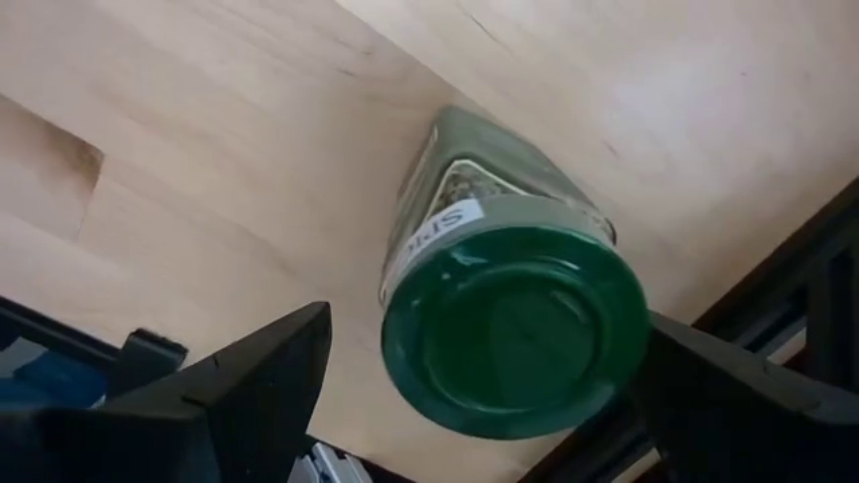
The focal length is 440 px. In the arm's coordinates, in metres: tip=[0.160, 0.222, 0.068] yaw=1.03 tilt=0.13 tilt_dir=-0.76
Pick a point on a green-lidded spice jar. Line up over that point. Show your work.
Green-lidded spice jar: at (517, 324)
Spot straight below the gripper: (474, 319)
Offset right in the picture ≈ 0.004 m
Offset up in the picture ≈ 0.022 m
Picture right, in the arm's axes = (cos(yaw), sin(yaw)) = (cos(1.03), sin(1.03)) = (0.515, 0.857)
Picture up, in the arm's axes = (-sin(yaw), cos(yaw)) = (-0.857, 0.515)
Move = offset right · picture right + offset up · picture up = 0.004 · (0.515, 0.857) + 0.022 · (-0.857, 0.515) = (-0.017, 0.015) m
Target = tip + move = (0.160, 0.222) + (-0.017, 0.015) = (0.143, 0.237) m
Distance to move = √((-0.017)² + 0.015²) = 0.023 m
Lined up already (within 0.02 m)? 0.023 ≥ 0.02, so no
